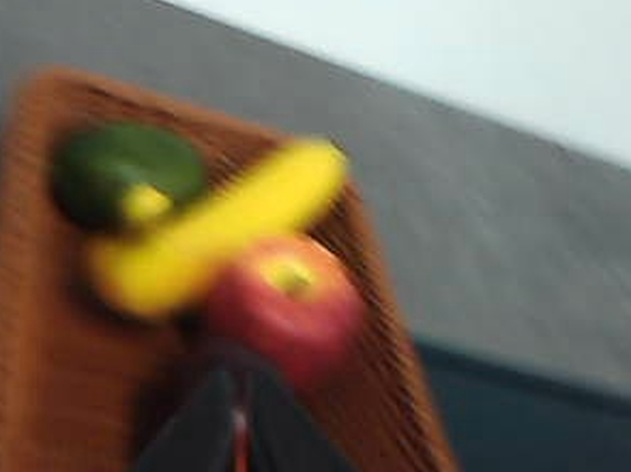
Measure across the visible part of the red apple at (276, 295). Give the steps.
Actual size ~ 6.3 cm
Edges: (230, 265), (352, 345)
Size in the image = sqrt((352 - 230)**2 + (345 - 265)**2) = 146 px
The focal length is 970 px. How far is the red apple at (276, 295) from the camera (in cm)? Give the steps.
Distance from the camera = focal length * actual size / size in the image = 970 * 6.3 / 146 = 41.9 cm
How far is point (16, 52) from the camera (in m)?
0.623
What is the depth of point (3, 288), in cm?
36.7
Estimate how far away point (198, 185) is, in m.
0.492
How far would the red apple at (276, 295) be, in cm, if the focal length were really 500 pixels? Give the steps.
Distance from the camera = focal length * actual size / size in the image = 500 * 6.3 / 146 = 21.6 cm
